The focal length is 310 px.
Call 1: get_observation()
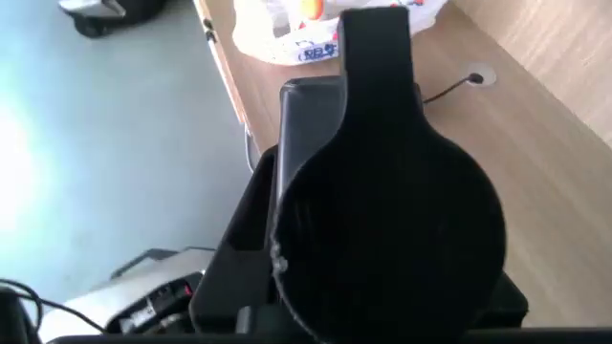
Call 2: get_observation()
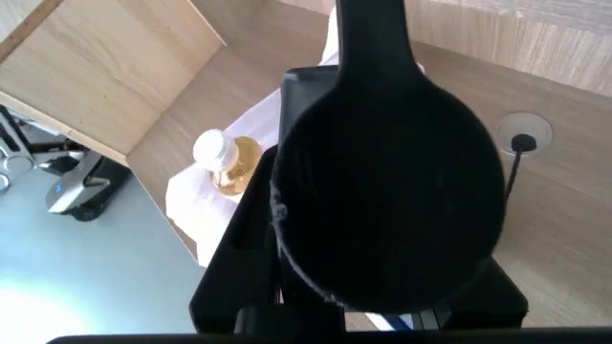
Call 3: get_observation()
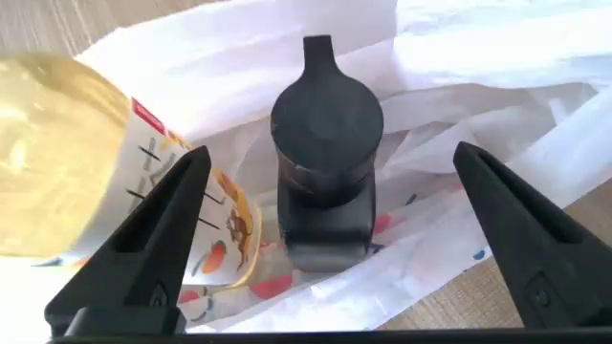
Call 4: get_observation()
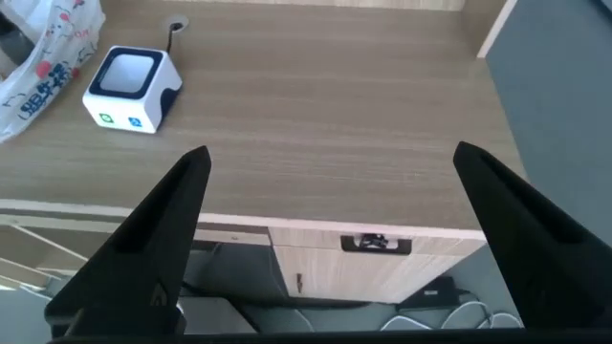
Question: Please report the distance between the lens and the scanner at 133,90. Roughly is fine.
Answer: 436 millimetres

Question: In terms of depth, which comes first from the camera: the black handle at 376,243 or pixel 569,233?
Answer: pixel 569,233

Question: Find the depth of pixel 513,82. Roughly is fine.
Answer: 1602 millimetres

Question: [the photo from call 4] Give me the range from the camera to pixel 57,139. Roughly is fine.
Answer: 462 millimetres

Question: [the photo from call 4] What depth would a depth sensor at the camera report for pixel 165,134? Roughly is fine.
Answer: 467 millimetres

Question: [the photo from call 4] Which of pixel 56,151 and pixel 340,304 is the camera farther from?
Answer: pixel 340,304

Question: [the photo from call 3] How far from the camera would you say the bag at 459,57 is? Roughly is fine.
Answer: 196 millimetres

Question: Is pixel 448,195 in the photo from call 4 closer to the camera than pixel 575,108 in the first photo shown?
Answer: yes

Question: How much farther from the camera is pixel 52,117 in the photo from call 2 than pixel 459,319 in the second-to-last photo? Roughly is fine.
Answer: 366 millimetres

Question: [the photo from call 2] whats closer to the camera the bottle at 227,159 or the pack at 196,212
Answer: the bottle

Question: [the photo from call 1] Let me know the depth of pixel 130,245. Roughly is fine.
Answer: 1171 millimetres

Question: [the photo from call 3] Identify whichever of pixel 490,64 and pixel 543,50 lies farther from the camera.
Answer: pixel 490,64

